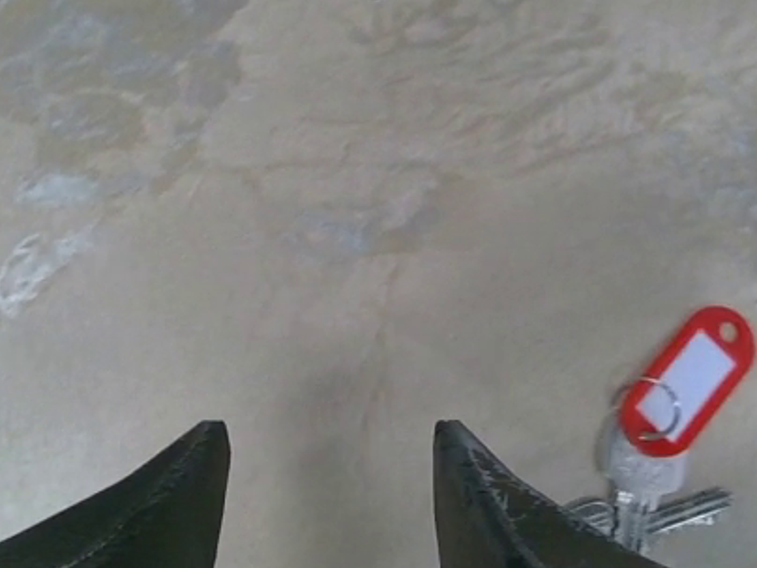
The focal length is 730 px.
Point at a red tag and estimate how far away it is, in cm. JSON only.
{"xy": [699, 368], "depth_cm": 20.2}
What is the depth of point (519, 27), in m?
0.21
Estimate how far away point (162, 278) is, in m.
0.19
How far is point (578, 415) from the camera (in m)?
0.20
